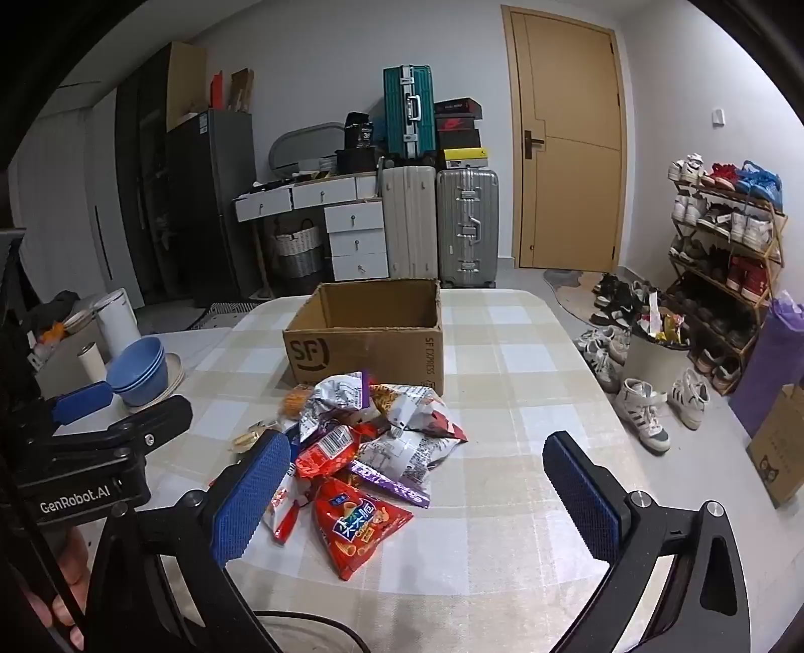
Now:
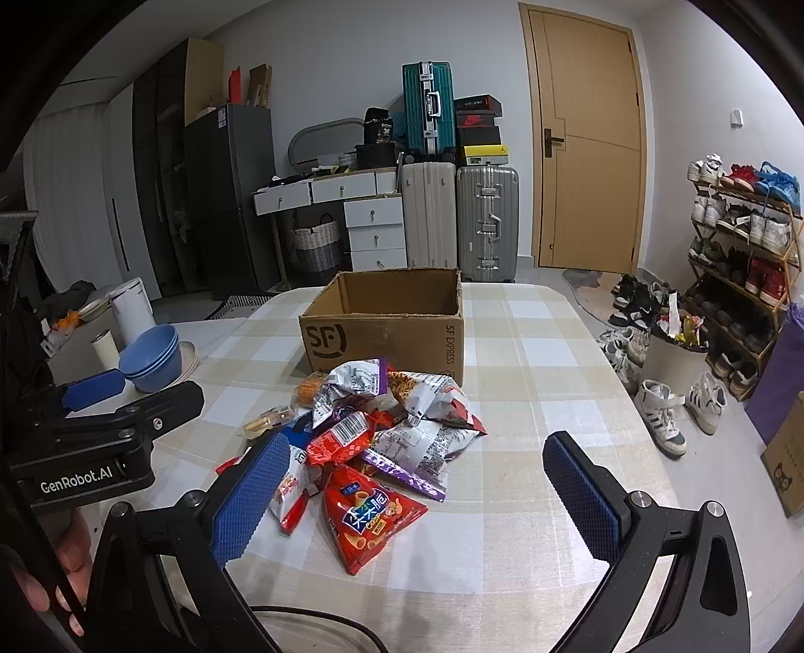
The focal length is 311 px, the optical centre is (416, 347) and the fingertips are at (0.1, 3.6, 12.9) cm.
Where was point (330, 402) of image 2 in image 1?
[316, 415]
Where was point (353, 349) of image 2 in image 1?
[336, 361]
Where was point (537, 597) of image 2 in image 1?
[521, 597]
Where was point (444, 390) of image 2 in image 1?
[425, 401]
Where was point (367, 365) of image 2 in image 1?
[350, 379]
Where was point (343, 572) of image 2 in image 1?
[336, 578]
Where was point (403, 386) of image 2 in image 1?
[385, 398]
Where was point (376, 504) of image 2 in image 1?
[363, 513]
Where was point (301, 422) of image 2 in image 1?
[289, 435]
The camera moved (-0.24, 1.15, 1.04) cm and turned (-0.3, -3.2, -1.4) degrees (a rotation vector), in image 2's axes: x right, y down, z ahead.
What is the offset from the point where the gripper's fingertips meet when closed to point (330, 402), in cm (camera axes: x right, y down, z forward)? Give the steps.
Match in image 1: (316, 415)
Lens distortion: small
Corrected for the turn = (316, 415) rotated by (0.3, 3.2, 1.4) degrees = (333, 410)
Disparity in y = 410 - 402 = 8 px, too small to triangulate
Depth ≈ 27.8 cm
Right of the camera ≈ -7.9 cm
Down from the camera ≈ 5.1 cm
From the fingertips = (right, down, depth) - fingertips = (-7.9, 5.1, 27.8) - (0.1, 3.6, 12.9) = (-8.0, 1.5, 14.9) cm
Would closing now pinch that exact spot? no
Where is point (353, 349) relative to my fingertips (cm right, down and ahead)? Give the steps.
Match in image 1: (336, 361)
Lens distortion: small
Corrected for the turn = (336, 361) rotated by (0.3, 3.2, 1.4) degrees = (354, 357)
Disparity in y = 357 - 349 = 8 px, too small to triangulate
Depth ≈ 37.6 cm
Right of the camera = (x - centre x) × depth / focal length = (353 - 416) × 37.6 / 311 = -7.6 cm
Down from the camera = (y - centre y) × depth / focal length = (349 - 347) × 37.6 / 311 = 0.2 cm
From the fingertips = (right, down, depth) - fingertips = (-7.6, 0.2, 37.6) - (0.1, 3.6, 12.9) = (-7.7, -3.4, 24.7) cm
Would closing now pinch that exact spot? no
